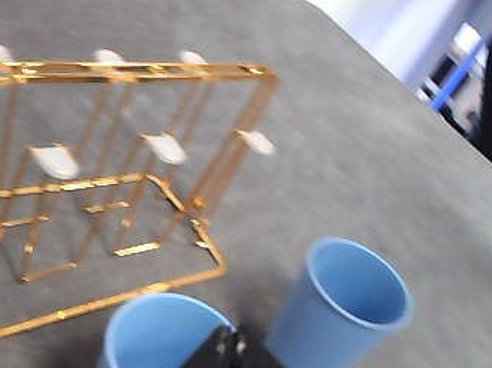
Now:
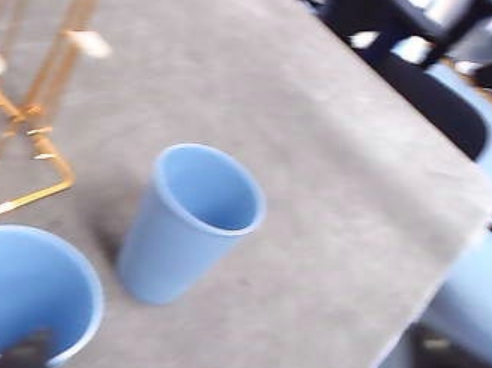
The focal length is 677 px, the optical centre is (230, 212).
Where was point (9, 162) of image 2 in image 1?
[172, 247]
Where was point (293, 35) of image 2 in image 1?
[443, 154]
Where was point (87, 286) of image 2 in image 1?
hidden
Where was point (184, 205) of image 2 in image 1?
[331, 296]
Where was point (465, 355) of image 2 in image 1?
on the gripper
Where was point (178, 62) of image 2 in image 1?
[329, 171]
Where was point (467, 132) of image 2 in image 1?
out of view
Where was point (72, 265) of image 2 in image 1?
hidden
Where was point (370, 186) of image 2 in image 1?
out of view
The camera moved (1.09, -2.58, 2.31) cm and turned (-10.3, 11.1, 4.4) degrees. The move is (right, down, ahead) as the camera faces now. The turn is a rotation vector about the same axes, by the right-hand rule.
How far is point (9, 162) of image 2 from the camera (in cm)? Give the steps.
Same point in image 1: (172, 247)
Lens distortion: small
Corrected for the turn = (172, 247) rotated by (10.3, -11.1, -4.4) degrees = (33, 133)
Parallax in y = 133 − 162 = -29 px
Pixels from centre = 133 − 212 = -79 px
Depth = (focal length × move down − pixels from centre × move ahead) / parallax = (677 × (-2.58) − (-79) × 2.31) / (-29) = (-1746.66 − (-182.49)) / (-29) = -1564.17 / (-29) = 53.9 cm
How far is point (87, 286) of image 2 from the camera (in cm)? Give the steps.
Same point in image 1: hidden, so can't triangulate
Estimated depth ≈ 36.7 cm
